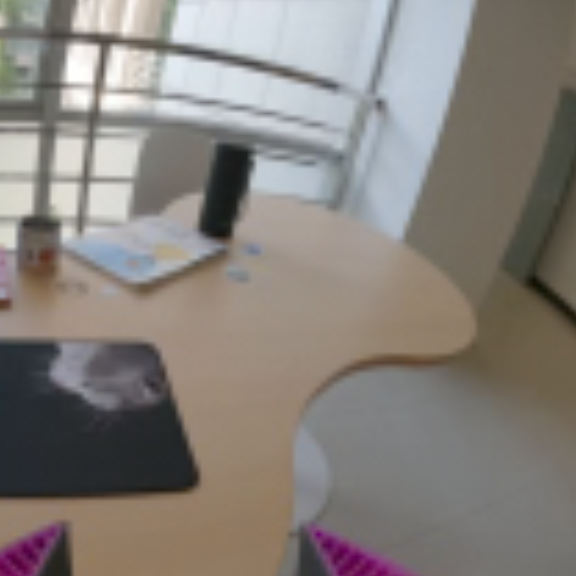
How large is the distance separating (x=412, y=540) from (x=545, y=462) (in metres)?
1.16

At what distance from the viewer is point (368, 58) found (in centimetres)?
239.5

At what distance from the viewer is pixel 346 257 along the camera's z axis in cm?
118.7

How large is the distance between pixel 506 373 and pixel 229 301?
2.62 meters

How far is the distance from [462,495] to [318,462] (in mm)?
667

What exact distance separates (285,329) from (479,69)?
194.9 centimetres

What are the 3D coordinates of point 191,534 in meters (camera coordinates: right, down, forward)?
(-0.083, 0.227, 0.401)

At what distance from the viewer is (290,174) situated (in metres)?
2.64

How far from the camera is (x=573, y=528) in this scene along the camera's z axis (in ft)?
5.80

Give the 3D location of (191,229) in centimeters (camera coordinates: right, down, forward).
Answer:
(-20.5, -12.8, 103.0)

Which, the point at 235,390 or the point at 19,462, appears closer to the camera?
the point at 19,462

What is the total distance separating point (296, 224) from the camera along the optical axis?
129.3 centimetres

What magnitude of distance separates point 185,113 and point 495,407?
2.20m

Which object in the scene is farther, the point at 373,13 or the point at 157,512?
the point at 373,13

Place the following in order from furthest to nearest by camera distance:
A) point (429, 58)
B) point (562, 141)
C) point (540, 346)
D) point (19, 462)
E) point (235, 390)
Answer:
point (562, 141) > point (540, 346) > point (429, 58) > point (235, 390) > point (19, 462)

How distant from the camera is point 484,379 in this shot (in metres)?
2.72

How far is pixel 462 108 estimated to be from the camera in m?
2.10

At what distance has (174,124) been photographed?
214.1 cm

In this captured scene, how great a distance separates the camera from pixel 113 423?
48.9 cm

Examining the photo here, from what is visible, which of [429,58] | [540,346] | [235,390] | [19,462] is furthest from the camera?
[540,346]

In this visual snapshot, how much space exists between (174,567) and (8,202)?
1975 millimetres

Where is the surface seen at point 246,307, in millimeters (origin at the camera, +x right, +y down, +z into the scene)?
(-69, 32, 817)

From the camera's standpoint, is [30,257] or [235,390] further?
[30,257]
